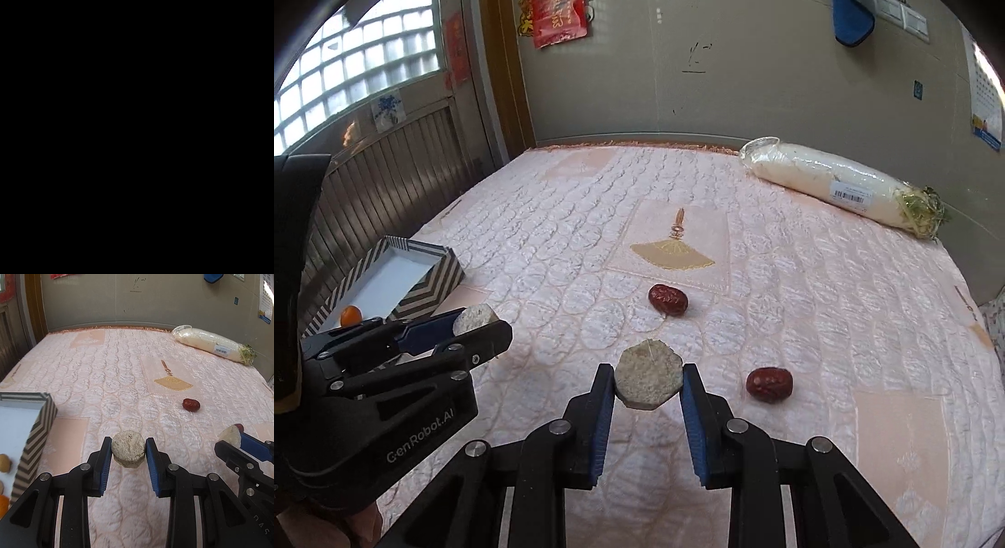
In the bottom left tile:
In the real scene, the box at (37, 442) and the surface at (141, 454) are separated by 12 cm, point to point.
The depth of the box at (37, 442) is 13 cm.
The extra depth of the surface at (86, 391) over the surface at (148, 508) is 10 cm.
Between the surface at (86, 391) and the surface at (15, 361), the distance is 50 cm.
